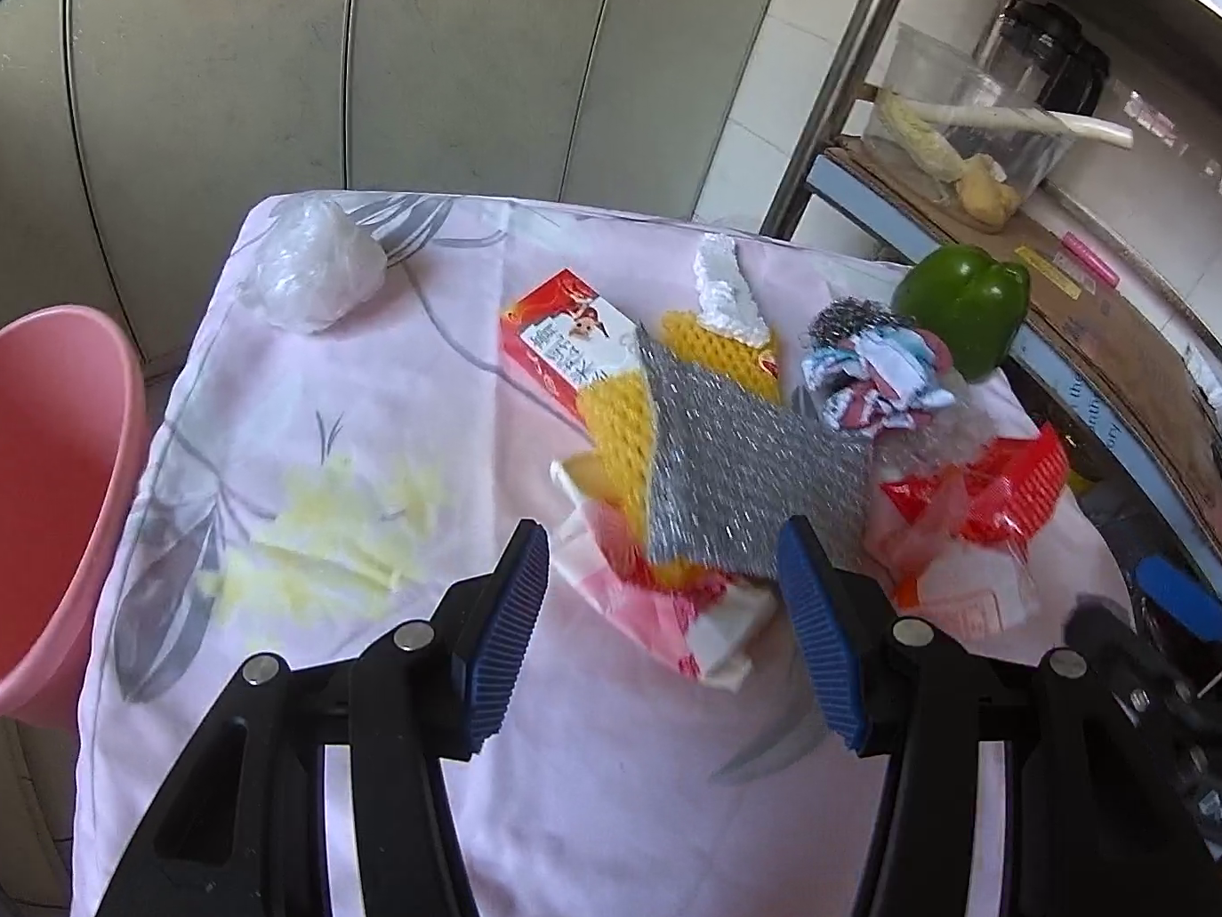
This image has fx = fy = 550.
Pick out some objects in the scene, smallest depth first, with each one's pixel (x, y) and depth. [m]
pink plastic package: [701, 631]; 0.144 m
yellow mesh cloth: [615, 411]; 0.186 m
white plastic bag: [314, 265]; 0.194 m
red plastic package: [1014, 486]; 0.209 m
crumpled blue patterned cloth: [876, 379]; 0.213 m
red and white box: [566, 335]; 0.226 m
green bell pepper: [976, 302]; 0.301 m
clear plastic container: [981, 175]; 0.488 m

